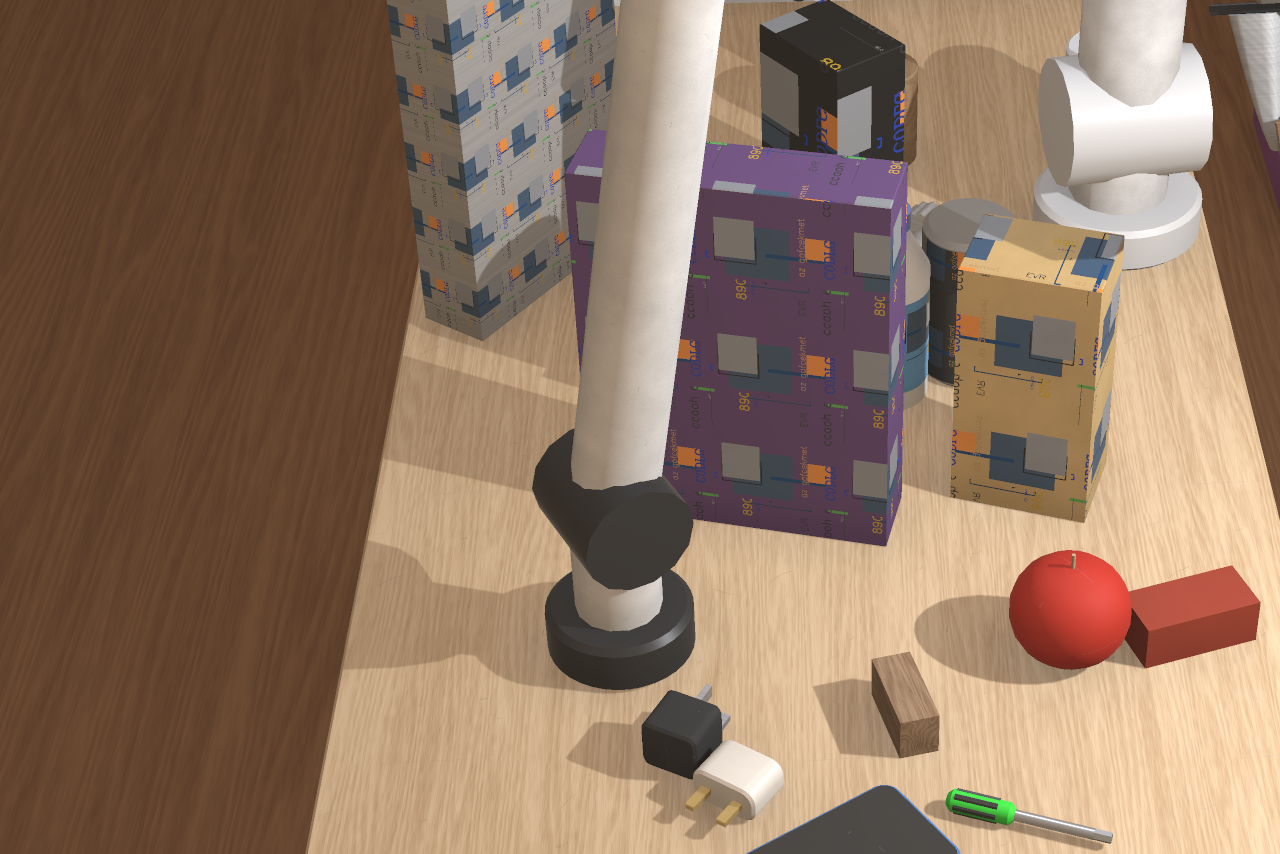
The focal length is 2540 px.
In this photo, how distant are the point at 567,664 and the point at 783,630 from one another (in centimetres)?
14.2

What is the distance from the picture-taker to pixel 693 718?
1502 mm

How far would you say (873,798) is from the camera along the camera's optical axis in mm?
1480

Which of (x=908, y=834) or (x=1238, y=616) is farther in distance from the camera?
(x=1238, y=616)

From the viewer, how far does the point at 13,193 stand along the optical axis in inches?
138.93

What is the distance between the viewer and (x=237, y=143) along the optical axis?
11.830 feet

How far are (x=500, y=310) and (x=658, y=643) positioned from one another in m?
0.405

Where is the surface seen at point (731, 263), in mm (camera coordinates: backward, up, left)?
(-1563, 101, -56)

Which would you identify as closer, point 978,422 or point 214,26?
point 978,422

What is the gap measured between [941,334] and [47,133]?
2.186m

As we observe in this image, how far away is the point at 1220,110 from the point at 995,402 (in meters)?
2.035

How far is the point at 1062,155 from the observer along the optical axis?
74.02 inches

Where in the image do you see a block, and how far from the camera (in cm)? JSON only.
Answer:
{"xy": [1191, 616], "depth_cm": 155.6}

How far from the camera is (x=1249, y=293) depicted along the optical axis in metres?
3.197

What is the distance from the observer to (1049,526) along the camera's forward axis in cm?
167.8

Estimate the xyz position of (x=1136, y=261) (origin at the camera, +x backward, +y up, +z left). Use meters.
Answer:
(-1.897, 0.124, -0.371)

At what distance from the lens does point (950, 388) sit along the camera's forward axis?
180.2cm
